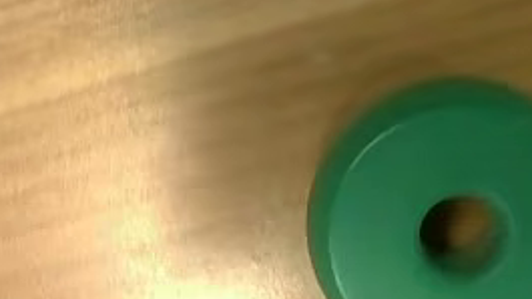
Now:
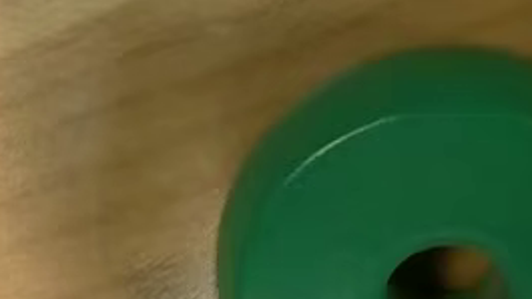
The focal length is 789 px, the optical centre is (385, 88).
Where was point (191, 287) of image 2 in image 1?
[276, 232]
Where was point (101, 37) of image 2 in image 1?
[244, 54]
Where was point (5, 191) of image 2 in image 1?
[159, 152]
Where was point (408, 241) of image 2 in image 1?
[440, 191]
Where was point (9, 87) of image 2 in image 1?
[176, 81]
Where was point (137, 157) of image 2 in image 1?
[254, 136]
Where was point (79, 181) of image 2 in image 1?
[212, 150]
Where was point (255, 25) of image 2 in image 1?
[345, 55]
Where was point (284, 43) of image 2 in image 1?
[362, 69]
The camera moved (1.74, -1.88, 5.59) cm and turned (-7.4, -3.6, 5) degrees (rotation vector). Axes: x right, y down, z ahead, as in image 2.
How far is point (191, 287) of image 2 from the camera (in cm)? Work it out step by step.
Match in image 1: (276, 232)
Lens distortion: small
Corrected for the turn = (276, 232) rotated by (7.4, 3.6, -5) degrees = (336, 135)
Shift in y = 135 - 287 = -152 px
Pixels from centre = 135 - 88 = 47 px
Depth = (focal length × move down - pixels from centre × move ahead) / shift = (789 × (-1.88) - 47 × 5.59) / (-152) = (-1483.32 - 262.73) / (-152) = -1746.05 / (-152) = 11.5 cm
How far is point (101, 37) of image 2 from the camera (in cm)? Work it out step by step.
Match in image 1: (244, 54)
Lens distortion: small
Corrected for the turn = (244, 54) rotated by (7.4, 3.6, -5) degrees = (286, -38)
Shift in x = 286 - 101 = 185 px
Pixels from centre = 286 - 385 = -99 px
Depth = (focal length × move right - pixels from centre × move ahead) / shift = (789 × 1.74 - (-99) × 5.59) / 185 = (1372.86 - (-553.41)) / 185 = 1926.27 / 185 = 10.4 cm
